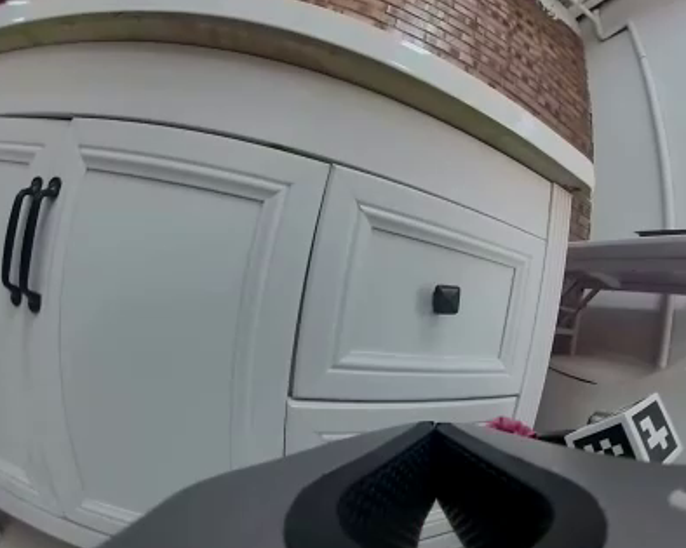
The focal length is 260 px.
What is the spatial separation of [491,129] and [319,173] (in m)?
0.20

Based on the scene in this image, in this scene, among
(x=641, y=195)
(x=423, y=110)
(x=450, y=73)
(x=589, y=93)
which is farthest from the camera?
(x=589, y=93)

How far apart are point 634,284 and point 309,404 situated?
3.274 feet

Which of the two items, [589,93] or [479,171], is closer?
[479,171]

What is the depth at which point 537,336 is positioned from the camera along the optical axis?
0.932 ft

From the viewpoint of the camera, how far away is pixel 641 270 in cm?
37.7

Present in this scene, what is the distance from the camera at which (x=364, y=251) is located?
254 mm

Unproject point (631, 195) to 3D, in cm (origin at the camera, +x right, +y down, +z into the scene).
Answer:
(125.3, -40.6, 70.9)

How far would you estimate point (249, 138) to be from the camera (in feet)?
0.79

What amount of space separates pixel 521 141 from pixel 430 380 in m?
0.30

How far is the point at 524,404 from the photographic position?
0.28m

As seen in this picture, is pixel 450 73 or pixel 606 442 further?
pixel 450 73

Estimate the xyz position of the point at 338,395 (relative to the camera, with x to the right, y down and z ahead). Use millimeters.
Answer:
(-8, 118, 247)

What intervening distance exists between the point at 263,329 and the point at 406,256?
152 mm

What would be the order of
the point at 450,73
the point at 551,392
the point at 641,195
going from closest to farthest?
the point at 450,73
the point at 551,392
the point at 641,195

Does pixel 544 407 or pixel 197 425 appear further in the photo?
pixel 544 407

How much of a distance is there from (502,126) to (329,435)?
1.258ft

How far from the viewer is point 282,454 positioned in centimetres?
23.7

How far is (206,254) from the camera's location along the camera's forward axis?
235 mm

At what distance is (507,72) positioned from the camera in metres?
0.82

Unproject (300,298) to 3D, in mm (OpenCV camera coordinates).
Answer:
(-39, 22, 244)

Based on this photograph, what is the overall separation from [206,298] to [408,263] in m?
0.19

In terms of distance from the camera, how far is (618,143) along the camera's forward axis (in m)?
0.77
